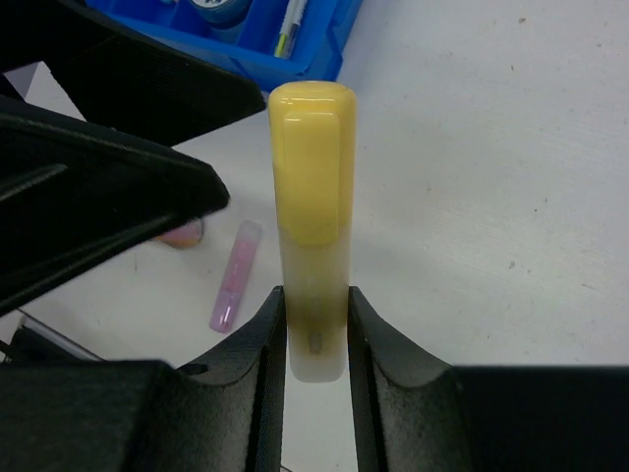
Could you tell me how far apart the short yellow marker stick seen at <312, 147> and point <395, 277> really are?
Answer:
That's roughly 0.287 m.
Please identify which of point <140, 424> and point <79, 230> is nearest the camera.
Answer:
Looks like point <140, 424>.
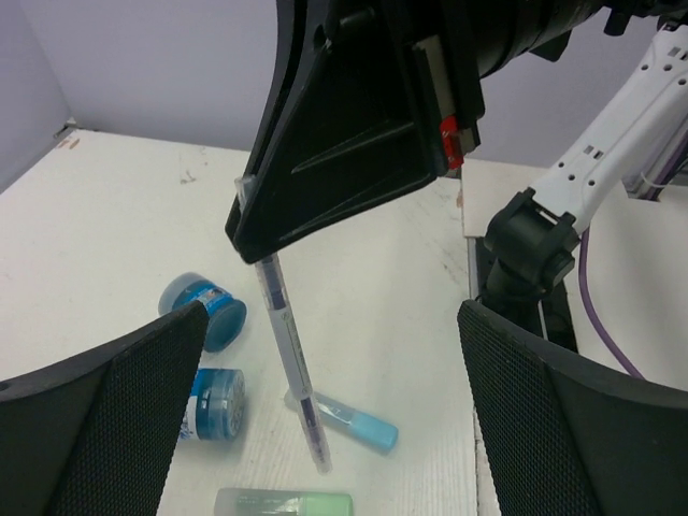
Could you tell me how far apart point <499, 255> and point <536, 357> really are?
Answer:
That's roughly 0.369 m.
Please identify which of point <625, 488> and point <645, 99> is nearest the camera.
Answer:
Looks like point <625, 488>.
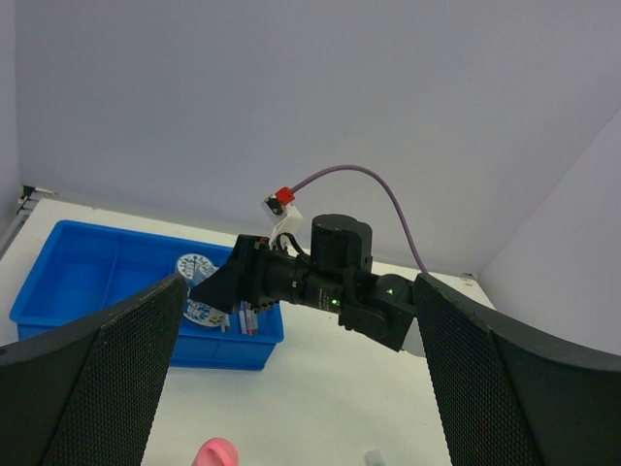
Could you tell me how far apart point <352, 246> and the tray seen at <88, 267> really are?
Answer:
That's roughly 0.470 m.
Please identify which of point <309, 162> and the tray seen at <88, 267> is nearest the camera.
Answer:
Looks like the tray seen at <88, 267>.
